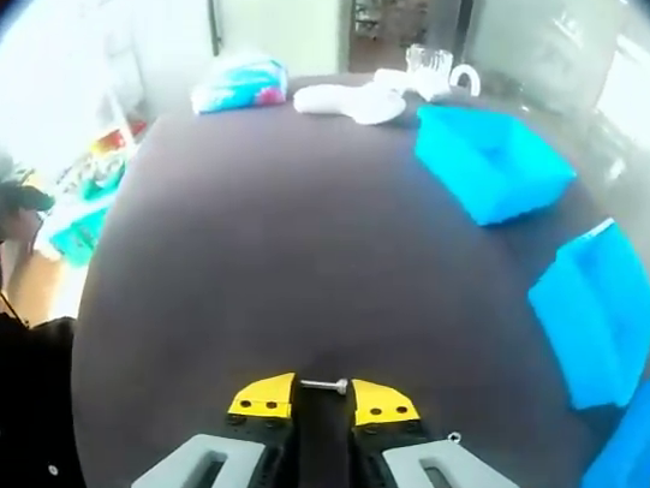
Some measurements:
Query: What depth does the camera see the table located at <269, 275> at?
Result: 6.2 in
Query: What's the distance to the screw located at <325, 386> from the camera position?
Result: 4.5 in
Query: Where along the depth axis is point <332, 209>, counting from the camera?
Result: 7.5 in
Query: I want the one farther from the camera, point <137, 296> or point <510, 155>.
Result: point <510, 155>
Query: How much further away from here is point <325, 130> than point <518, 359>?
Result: 6.0 in
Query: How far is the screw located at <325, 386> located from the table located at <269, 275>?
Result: 3.0 in
